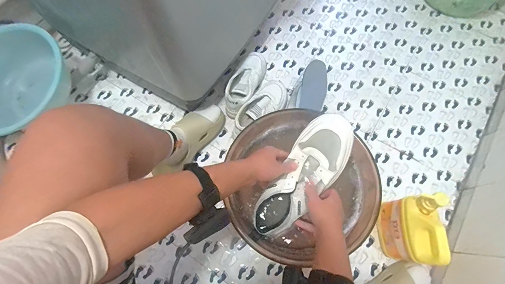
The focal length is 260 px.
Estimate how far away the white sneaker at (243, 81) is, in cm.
86.6
